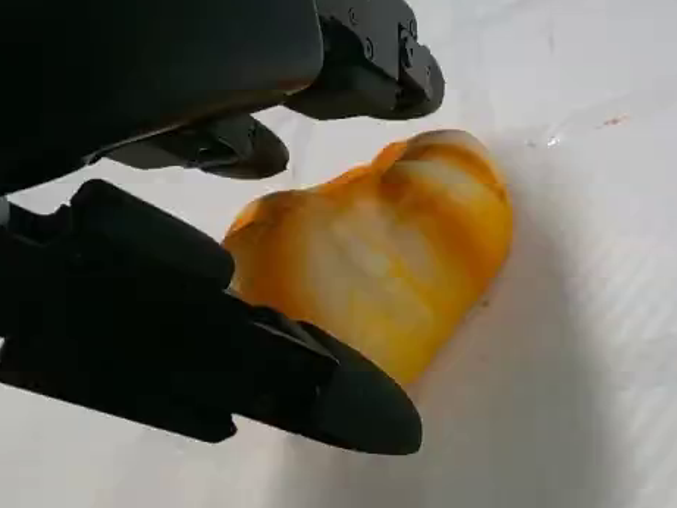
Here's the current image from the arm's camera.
Q1. Is it the spot at column 526, row 275 or the spot at column 107, row 427 that's farther from the camera?
1) the spot at column 107, row 427 2) the spot at column 526, row 275
A1. 1) the spot at column 107, row 427

Q2. Looking at this photo, what's the depth of the spot at column 589, row 344?
1) 15.2 cm 2) 23.6 cm
A2. 1) 15.2 cm

Q3. What's nearer the camera in this picture, the spot at column 674, row 336 or the spot at column 238, row 452?
1) the spot at column 674, row 336 2) the spot at column 238, row 452
A3. 1) the spot at column 674, row 336

Q4. What's the distance from my viewpoint to the spot at column 253, row 460?
1) 41.1 cm 2) 18.7 cm
A4. 2) 18.7 cm

Q5. I need the actual distance from the spot at column 107, row 427 to the spot at column 526, row 275, not the on-screen one.
1) 18.3 cm 2) 8.4 cm 3) 40.2 cm 4) 3.8 cm
A5. 1) 18.3 cm

